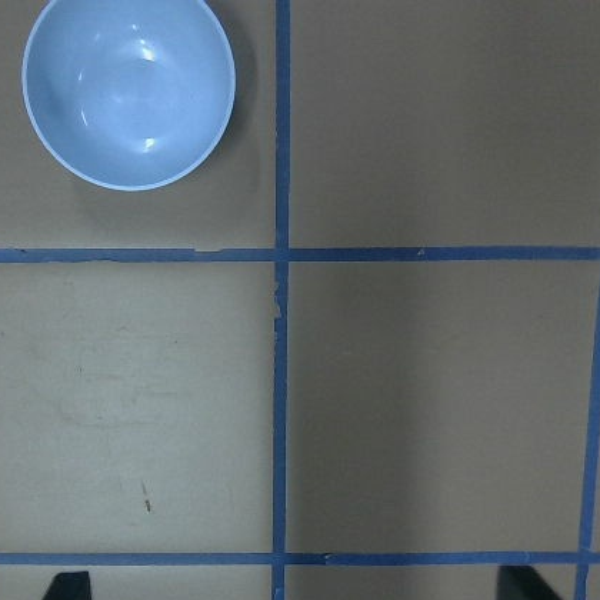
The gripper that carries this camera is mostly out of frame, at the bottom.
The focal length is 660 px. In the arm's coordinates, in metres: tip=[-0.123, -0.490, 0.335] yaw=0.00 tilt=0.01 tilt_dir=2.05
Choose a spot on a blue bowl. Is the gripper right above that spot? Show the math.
Blue bowl: pixel (127, 79)
Spot straight below the gripper: (259, 371)
Offset right in the picture ≈ -0.087 m
Offset up in the picture ≈ 0.210 m
Picture right, in the arm's axes = (cos(yaw), sin(yaw)) = (cos(0.00), sin(0.00)) = (1.000, 0.000)
Picture up, in the arm's axes = (-sin(yaw), cos(yaw)) = (0.000, 1.000)
Move = offset right × picture right + offset up × picture up = -0.087 × (1.000, 0.000) + 0.210 × (0.000, 1.000) = (-0.087, 0.210) m
New position = tip + move = (-0.123, -0.490) + (-0.087, 0.210) = (-0.210, -0.280) m
Length of the move = √((-0.087)² + 0.210²) = 0.227 m
Lined up (within 0.02 m)? 0.227 ≥ 0.02, so no
